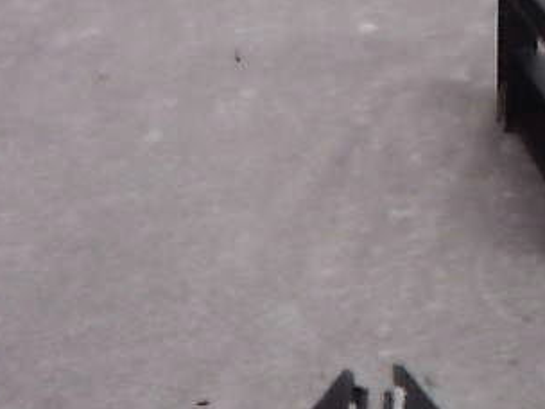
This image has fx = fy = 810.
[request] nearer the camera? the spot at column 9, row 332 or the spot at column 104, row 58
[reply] The spot at column 9, row 332
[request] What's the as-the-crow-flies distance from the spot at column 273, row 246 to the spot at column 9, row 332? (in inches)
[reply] ~4.0 inches
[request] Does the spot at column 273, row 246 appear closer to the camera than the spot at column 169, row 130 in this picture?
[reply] Yep
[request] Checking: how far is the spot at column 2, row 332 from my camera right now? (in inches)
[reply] ~12.3 inches
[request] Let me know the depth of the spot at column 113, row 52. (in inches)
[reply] ~19.5 inches
